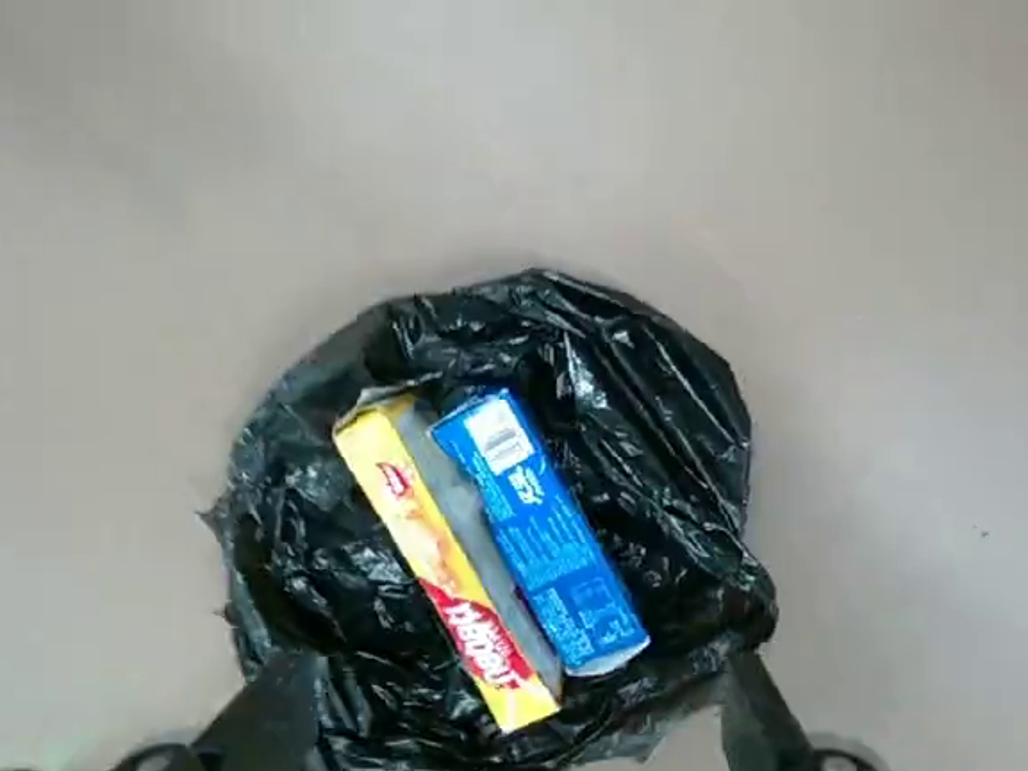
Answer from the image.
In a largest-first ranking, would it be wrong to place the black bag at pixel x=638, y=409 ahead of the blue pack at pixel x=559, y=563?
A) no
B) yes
A) no
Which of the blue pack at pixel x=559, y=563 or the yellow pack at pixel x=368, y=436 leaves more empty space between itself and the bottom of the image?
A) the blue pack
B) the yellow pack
B) the yellow pack
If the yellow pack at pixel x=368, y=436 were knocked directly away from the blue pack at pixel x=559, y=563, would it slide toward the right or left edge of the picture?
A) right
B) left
B) left
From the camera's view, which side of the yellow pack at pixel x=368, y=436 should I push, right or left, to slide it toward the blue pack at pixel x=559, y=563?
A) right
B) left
B) left
